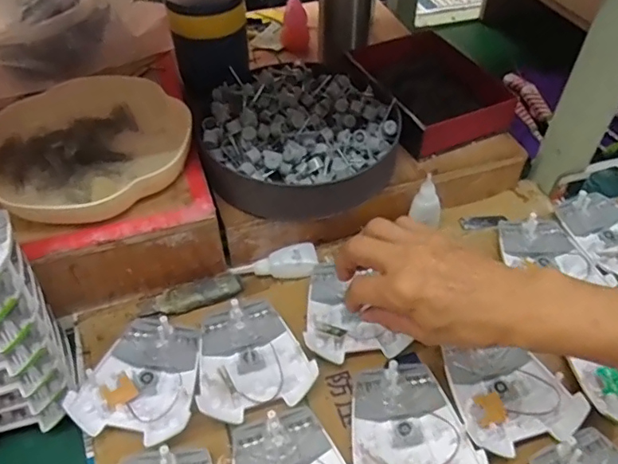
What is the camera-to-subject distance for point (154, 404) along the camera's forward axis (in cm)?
45.3

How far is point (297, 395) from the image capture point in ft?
1.485

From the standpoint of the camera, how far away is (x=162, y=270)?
528 millimetres

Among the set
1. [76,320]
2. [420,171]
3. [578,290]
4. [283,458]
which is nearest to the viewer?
[578,290]

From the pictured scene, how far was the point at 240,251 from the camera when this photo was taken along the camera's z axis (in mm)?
553

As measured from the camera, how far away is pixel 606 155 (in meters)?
0.693

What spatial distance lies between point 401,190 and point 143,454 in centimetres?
35.3

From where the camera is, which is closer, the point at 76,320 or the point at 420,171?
the point at 76,320

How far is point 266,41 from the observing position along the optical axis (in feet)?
2.496

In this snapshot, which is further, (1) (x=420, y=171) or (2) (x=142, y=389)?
(1) (x=420, y=171)

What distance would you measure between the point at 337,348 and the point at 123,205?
0.234 m

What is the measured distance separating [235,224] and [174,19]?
25.9 cm

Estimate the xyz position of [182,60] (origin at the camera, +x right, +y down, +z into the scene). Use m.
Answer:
(-0.154, -0.208, 0.645)

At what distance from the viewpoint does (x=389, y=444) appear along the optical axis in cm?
43.3

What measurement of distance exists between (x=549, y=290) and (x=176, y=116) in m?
0.402

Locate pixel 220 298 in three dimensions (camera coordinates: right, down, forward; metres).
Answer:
(-0.089, 0.066, 0.530)

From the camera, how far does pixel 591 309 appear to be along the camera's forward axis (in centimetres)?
34.6

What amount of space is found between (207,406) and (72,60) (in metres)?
0.486

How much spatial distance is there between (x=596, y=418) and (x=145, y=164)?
471mm

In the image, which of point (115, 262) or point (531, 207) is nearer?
point (115, 262)

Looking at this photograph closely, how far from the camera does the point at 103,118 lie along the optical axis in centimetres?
58.4

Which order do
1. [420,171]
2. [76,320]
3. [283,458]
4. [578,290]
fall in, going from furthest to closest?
[420,171]
[76,320]
[283,458]
[578,290]

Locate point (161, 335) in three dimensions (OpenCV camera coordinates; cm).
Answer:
(-13.7, 9.6, 49.1)
